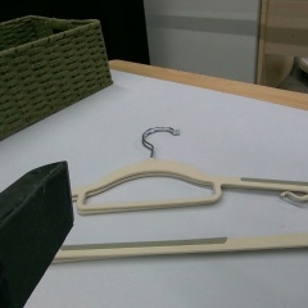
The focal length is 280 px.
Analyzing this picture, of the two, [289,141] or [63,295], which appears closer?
[63,295]

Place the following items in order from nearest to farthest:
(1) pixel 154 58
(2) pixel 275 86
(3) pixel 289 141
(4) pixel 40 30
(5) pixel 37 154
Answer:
(3) pixel 289 141 → (5) pixel 37 154 → (4) pixel 40 30 → (2) pixel 275 86 → (1) pixel 154 58

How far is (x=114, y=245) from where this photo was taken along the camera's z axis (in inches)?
10.17

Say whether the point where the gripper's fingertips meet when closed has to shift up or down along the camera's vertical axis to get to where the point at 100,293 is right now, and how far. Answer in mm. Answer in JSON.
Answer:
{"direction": "down", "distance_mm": 105}

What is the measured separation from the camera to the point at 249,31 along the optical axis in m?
1.390

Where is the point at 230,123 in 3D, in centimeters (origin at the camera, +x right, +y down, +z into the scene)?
(11.1, -4.4, 39.6)

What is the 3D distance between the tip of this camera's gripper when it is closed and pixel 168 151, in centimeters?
25.3

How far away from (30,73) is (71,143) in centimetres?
13.6

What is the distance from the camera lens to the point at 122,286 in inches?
8.88

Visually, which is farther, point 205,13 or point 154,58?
point 154,58

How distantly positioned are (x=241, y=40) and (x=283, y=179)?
4.423 ft

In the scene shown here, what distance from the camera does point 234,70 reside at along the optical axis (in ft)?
5.119

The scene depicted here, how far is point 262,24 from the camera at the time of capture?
4.491 ft

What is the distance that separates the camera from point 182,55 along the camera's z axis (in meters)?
1.735

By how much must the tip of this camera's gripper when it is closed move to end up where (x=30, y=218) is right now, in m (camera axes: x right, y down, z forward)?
(-0.047, 0.009, -0.041)

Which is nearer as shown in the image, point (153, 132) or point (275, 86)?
point (153, 132)

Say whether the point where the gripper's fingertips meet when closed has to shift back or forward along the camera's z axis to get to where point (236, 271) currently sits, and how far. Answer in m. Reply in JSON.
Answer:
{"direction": "forward", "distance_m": 0.108}

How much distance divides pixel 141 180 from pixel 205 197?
81 mm

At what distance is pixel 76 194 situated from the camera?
0.317m

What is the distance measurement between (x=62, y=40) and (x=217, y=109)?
0.280m

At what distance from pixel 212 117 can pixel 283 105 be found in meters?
0.111

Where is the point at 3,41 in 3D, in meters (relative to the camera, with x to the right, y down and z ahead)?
(-0.330, -0.248, 0.636)

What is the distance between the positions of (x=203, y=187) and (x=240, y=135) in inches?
4.39

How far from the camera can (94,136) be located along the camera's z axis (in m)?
0.424

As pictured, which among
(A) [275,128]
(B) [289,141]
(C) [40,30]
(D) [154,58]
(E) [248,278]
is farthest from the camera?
(D) [154,58]

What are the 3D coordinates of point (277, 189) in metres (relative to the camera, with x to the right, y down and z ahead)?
(0.128, 0.036, 0.278)

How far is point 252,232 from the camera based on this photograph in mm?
246
